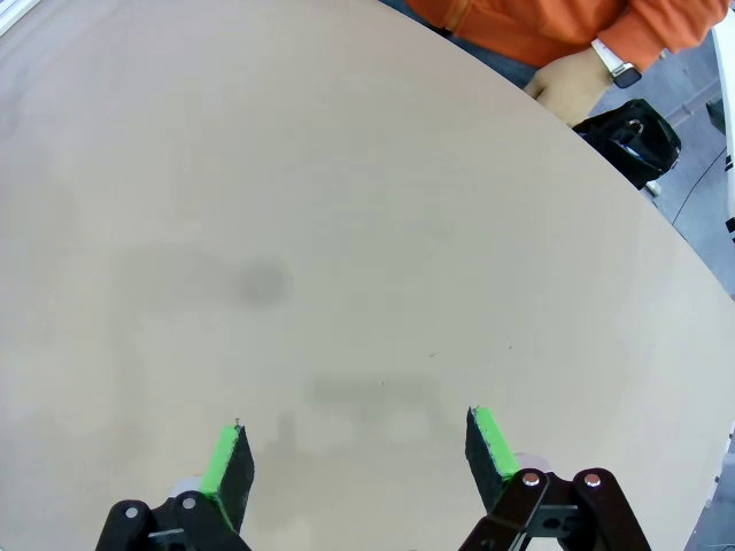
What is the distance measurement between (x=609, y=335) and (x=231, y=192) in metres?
0.28

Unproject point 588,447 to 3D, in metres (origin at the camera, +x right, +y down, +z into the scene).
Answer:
(0.153, 0.107, 0.239)

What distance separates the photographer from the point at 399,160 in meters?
0.27

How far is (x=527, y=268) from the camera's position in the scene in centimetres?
25.9

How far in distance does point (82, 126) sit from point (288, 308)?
0.25 m

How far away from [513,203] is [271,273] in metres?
0.17

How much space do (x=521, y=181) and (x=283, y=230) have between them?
16.5 cm

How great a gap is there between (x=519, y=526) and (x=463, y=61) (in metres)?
0.31

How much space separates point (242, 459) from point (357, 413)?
0.13m

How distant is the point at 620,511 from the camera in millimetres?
75

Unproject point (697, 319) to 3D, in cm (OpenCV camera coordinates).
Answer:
(25.9, 2.4, 24.8)

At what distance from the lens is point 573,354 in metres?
0.25

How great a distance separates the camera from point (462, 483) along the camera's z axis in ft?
0.79

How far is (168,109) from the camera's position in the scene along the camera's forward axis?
0.28 metres

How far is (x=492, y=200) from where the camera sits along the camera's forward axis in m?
0.27

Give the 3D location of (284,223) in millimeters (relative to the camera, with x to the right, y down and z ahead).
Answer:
(-50, -43, 268)

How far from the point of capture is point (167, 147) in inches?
11.00

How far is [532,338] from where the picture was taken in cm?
25.2
